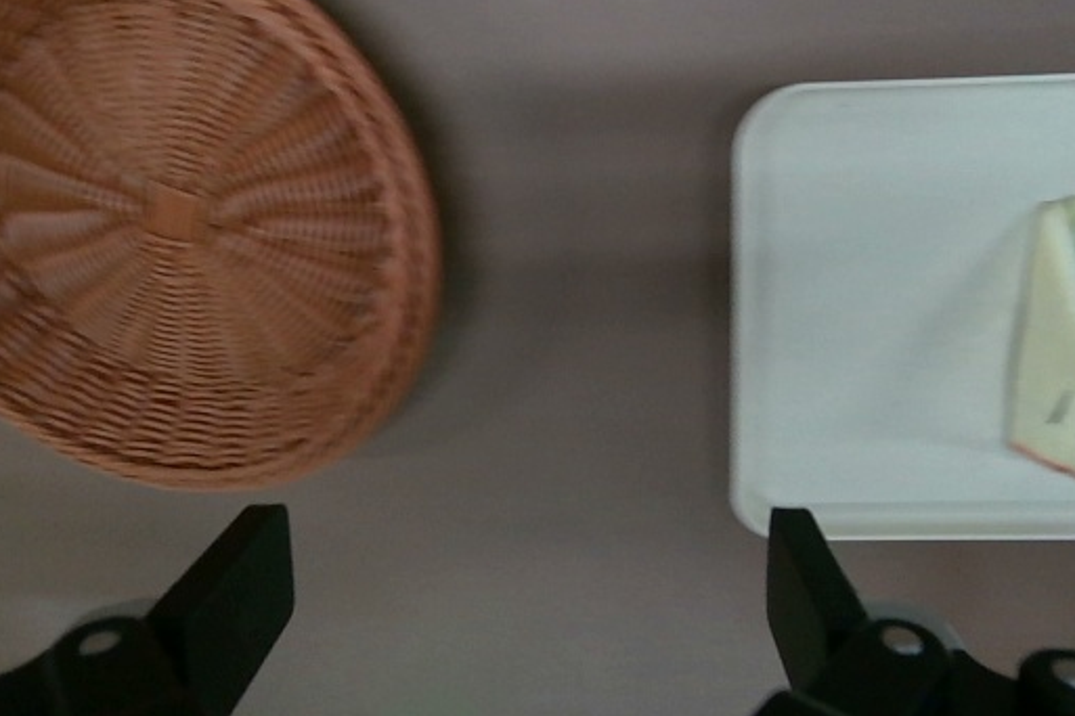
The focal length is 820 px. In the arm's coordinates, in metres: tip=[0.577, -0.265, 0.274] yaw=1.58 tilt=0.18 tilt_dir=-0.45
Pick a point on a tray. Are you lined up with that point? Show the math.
Tray: pixel (864, 310)
Where the gripper would land: (610, 191)
Offset right in the image ≈ 0.134 m
Offset up in the image ≈ -0.064 m
Image right, in the arm's axes = (cos(yaw), sin(yaw)) = (cos(1.58), sin(1.58)) = (-0.009, 1.000)
Image up, in the arm's axes = (-sin(yaw), cos(yaw)) = (-1.000, -0.009)
Move = offset right × image right + offset up × image up = 0.134 × (-0.009, 1.000) + (-0.064) × (-1.000, -0.009) = (0.063, 0.135) m
New position = tip + move = (0.577, -0.265) + (0.063, 0.135) = (0.640, -0.130) m
Distance to move = √(0.063² + 0.135²) = 0.149 m
Lined up (within 0.02 m)? 0.149 ≥ 0.02, so no
